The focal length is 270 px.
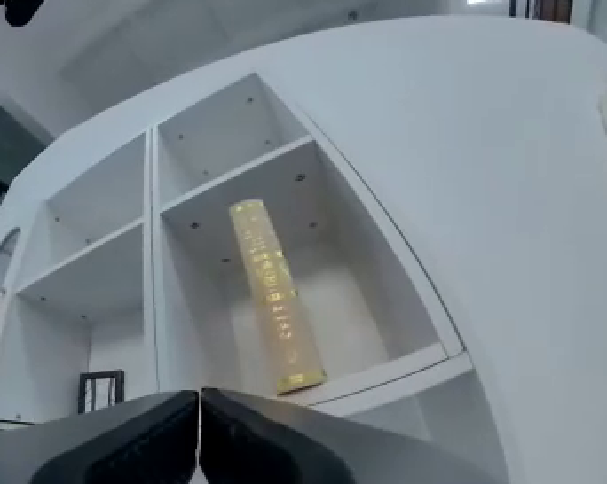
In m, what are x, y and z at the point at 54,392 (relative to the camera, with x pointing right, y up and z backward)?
(-0.508, -0.336, -0.353)

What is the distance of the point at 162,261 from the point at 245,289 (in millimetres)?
241

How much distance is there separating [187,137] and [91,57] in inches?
130.01

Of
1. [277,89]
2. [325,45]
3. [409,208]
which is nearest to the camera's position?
[277,89]

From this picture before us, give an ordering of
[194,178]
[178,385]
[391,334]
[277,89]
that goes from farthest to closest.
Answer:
[194,178] → [277,89] → [391,334] → [178,385]

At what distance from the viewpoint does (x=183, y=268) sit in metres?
0.381

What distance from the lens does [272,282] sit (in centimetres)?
27.1

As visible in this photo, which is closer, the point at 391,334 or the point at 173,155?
the point at 391,334

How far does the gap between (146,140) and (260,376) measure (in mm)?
553

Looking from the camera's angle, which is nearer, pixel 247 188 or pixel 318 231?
pixel 247 188

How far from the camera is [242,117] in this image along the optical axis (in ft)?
2.007

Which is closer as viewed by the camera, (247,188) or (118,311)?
(247,188)

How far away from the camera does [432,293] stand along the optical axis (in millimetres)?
244

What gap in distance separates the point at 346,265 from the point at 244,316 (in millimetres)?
222

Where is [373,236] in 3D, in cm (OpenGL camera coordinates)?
(7.9, 0.6, -31.7)

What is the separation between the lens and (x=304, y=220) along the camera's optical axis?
20.03 inches

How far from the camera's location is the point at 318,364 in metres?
0.227

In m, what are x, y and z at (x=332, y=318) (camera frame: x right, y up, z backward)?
(0.056, -0.135, -0.486)

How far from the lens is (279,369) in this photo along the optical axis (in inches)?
8.81

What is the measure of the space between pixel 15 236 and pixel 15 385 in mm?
473

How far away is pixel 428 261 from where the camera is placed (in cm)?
26.1

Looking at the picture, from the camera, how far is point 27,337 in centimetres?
34.3

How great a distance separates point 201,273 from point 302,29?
13.296 ft
